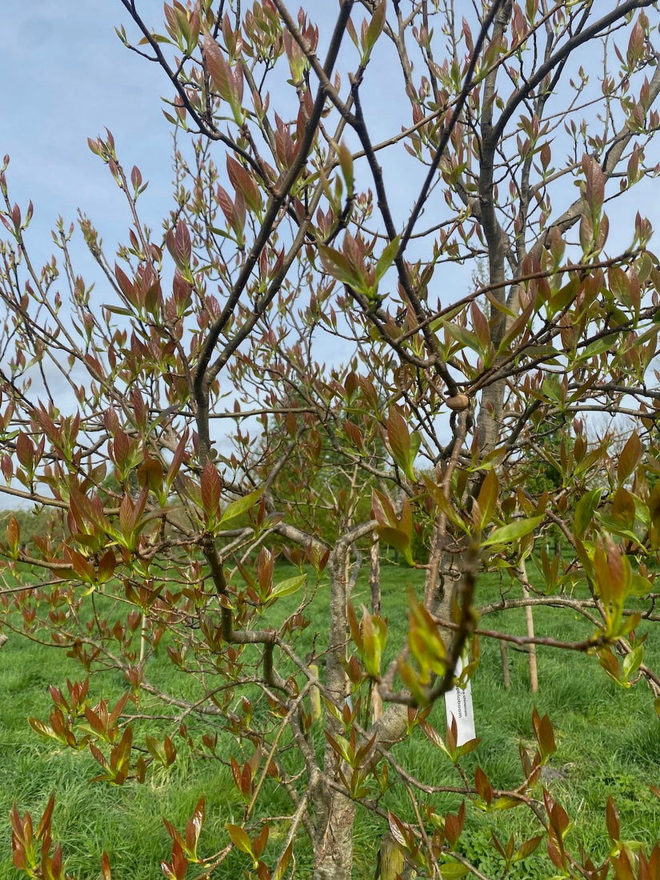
1. How long is the green leaf at (512,531) at its longest point? Round it. Reply in plain English.
It measures roughly 5 cm.
